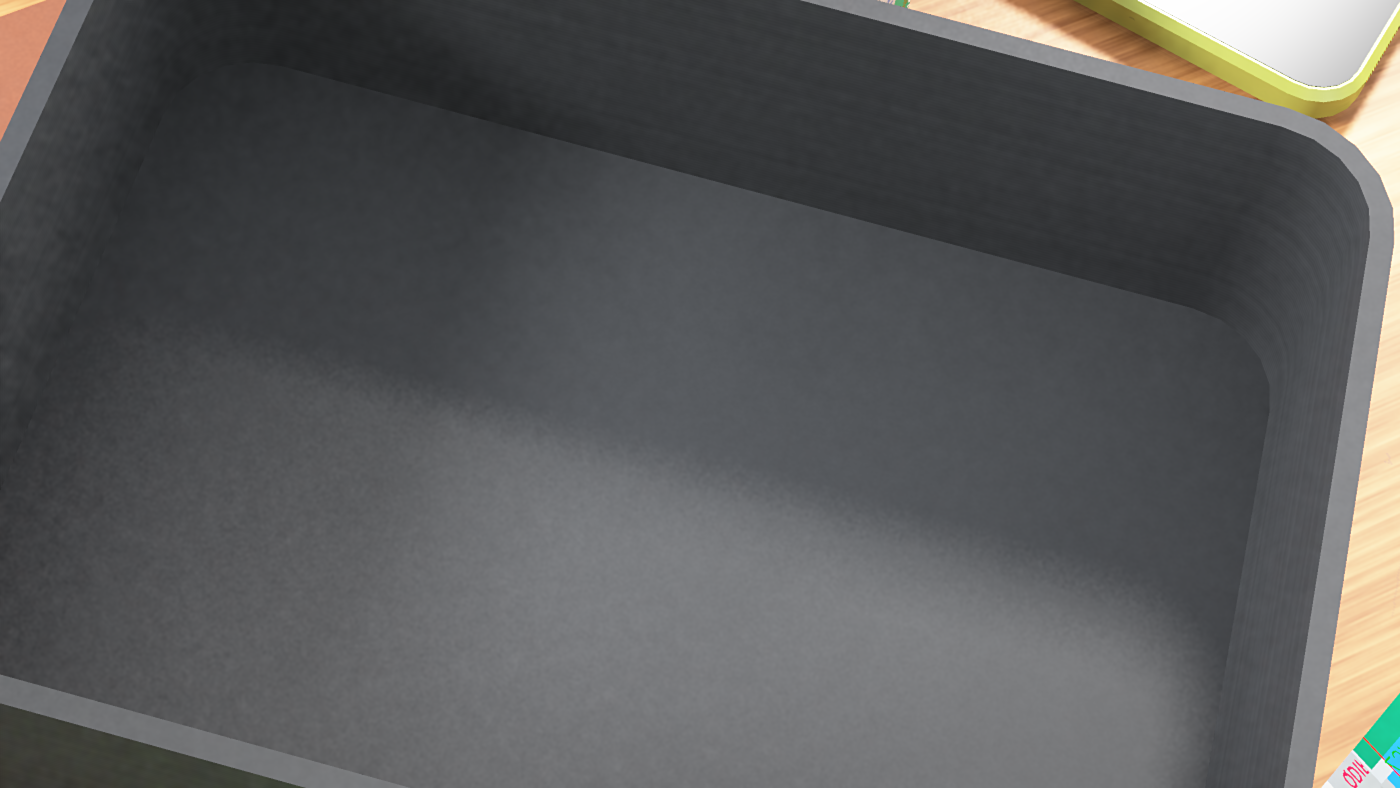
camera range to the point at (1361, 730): 16.7 inches.
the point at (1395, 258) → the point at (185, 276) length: 8.0 inches.
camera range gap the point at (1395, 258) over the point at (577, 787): 2.5 inches.
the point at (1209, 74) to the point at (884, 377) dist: 3.6 inches.
